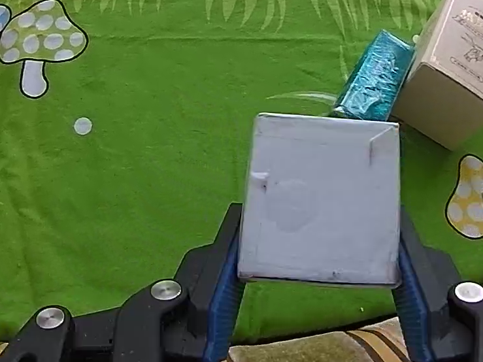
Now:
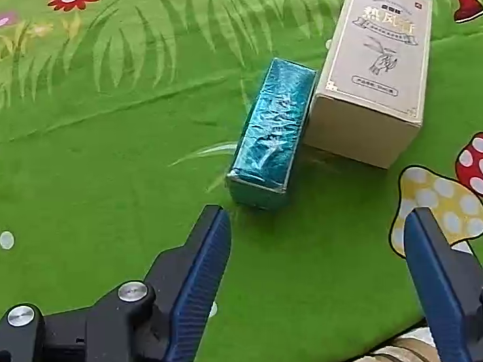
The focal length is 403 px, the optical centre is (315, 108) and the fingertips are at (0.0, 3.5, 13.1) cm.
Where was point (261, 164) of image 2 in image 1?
[366, 109]
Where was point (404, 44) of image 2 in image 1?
out of view
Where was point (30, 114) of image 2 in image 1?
[134, 21]
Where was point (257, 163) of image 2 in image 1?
[362, 107]
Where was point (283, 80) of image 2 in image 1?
[389, 48]
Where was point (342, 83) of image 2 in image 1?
[442, 59]
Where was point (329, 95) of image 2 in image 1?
[432, 65]
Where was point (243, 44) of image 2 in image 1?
[345, 18]
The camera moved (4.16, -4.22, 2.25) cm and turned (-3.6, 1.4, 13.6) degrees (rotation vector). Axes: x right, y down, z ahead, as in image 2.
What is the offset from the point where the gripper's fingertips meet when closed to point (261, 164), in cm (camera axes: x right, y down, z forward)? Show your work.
In image 1: (366, 109)
Lens distortion: small
Without the rotation = (366, 109) rotated by (3.6, -1.4, -13.6) degrees = (352, 73)
Shift in x = 352 - 261 = 91 px
Pixels from centre = 352 - 315 = 37 px
Depth = (focal length * move right - pixels from centre * move ahead) / shift = (403 * 4.16 - 37 * 2.25) / 91 = (1676.48 - 83.25) / 91 = 1593.23 / 91 = 17.5 cm
Right of the camera = (x - centre x) * depth / focal length = (261 - 315) * 17.5 / 403 = -2.3 cm
Down from the camera = (y - centre y) * depth / focal length = (164 - 108) * 17.5 / 403 = 2.4 cm
Offset = (right, down, depth) - fingertips = (-2.3, 2.4, 17.5) - (0.0, 3.5, 13.1) = (-2.3, -1.1, 4.4) cm
If I closed now, would that point be between the fingertips? no
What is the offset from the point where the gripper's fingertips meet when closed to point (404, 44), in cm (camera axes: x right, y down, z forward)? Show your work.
In image 1: out of view, so can't triangulate
Depth by eye ~ 20.5 cm
Right of the camera ~ 4.7 cm
Down from the camera ~ -3.3 cm
Offset = (right, down, depth) - fingertips = (4.7, -3.3, 20.5) - (0.0, 3.5, 13.1) = (4.7, -6.8, 7.4) cm
If I closed now, would that point be between the fingertips? no
